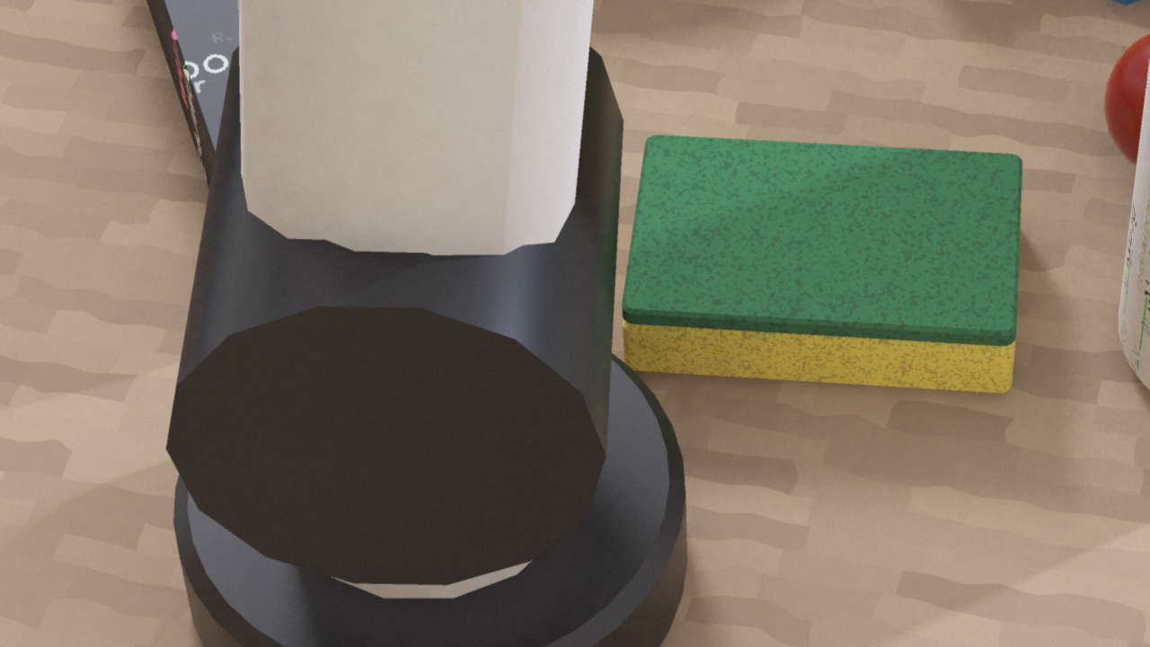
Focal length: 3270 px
Give the depth of the sponge at [825, 263] relative to the camera. Say it as you would aloud. Eighty-seven centimetres
The spot at pixel [539, 304] vs the spot at pixel [963, 204], which is nearer the lens? The spot at pixel [539, 304]
The spot at pixel [632, 187] and the spot at pixel [504, 169]: which of them is farther from the lens? The spot at pixel [632, 187]
How far is the sponge at [825, 263] located from the spot at pixel [166, 426]? Say it as you would aloud. Eighteen centimetres
The spot at pixel [152, 575] closer than 60 centimetres to the lens? True or false? False
